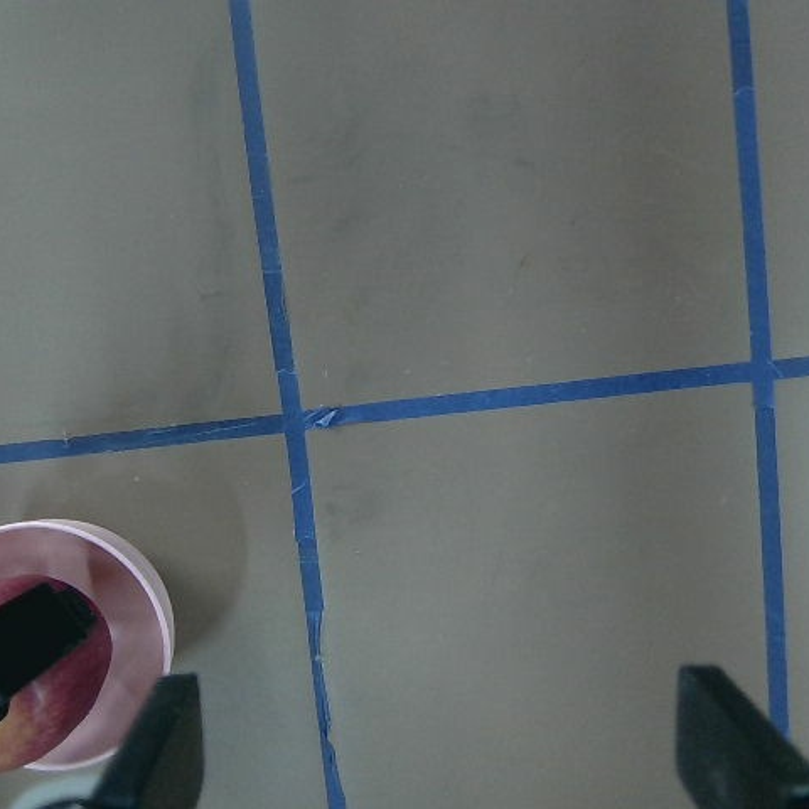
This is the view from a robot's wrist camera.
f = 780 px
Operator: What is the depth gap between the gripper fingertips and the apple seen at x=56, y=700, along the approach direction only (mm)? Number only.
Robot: 151
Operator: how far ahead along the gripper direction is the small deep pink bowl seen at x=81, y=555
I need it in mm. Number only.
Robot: 228
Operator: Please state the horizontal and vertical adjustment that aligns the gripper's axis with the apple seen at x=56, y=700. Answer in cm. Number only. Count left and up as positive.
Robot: [14.4, -7.9]
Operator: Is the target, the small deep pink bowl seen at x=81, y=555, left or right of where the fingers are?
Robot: left
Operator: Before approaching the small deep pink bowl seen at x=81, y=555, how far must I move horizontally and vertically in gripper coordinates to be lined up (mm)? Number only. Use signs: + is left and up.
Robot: [162, -41]
